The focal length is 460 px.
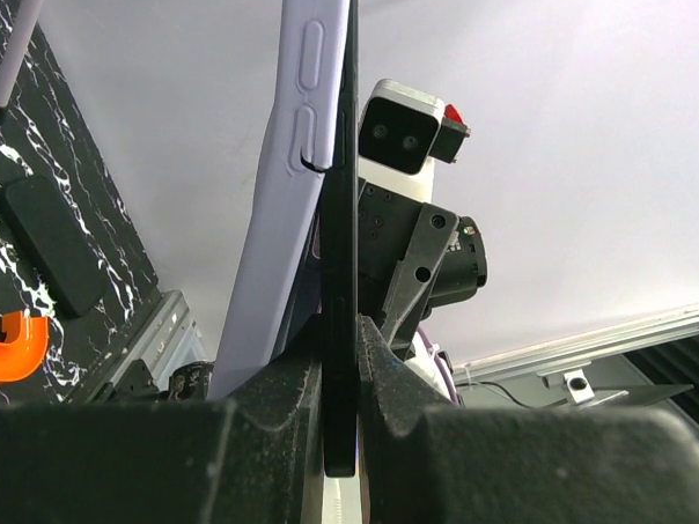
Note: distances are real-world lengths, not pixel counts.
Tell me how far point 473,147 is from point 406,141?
1.493 feet

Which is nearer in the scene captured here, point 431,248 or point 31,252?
point 431,248

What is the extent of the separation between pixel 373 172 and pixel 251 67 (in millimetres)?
443

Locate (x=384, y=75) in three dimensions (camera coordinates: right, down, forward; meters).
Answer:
(0.048, -0.256, 0.625)

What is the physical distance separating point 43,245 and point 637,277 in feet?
2.883

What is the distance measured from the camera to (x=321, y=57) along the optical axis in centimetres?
8.7

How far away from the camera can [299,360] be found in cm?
10.0

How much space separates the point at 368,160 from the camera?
266mm

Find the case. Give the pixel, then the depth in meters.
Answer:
[288, 220], 0.093 meters

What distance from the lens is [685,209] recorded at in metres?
0.731

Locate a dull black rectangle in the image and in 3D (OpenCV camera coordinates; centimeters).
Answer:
[49,243], at (-31.2, -1.9, 46.4)

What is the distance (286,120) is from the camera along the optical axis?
0.293 ft

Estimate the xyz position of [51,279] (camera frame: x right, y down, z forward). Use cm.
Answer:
(-30.5, 1.8, 45.8)

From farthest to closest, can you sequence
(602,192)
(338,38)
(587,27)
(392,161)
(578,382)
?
(578,382)
(602,192)
(587,27)
(392,161)
(338,38)

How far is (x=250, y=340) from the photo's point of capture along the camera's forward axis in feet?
0.320

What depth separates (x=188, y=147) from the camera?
0.658m

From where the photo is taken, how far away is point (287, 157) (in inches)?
3.56

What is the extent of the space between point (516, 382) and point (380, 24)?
2.121ft
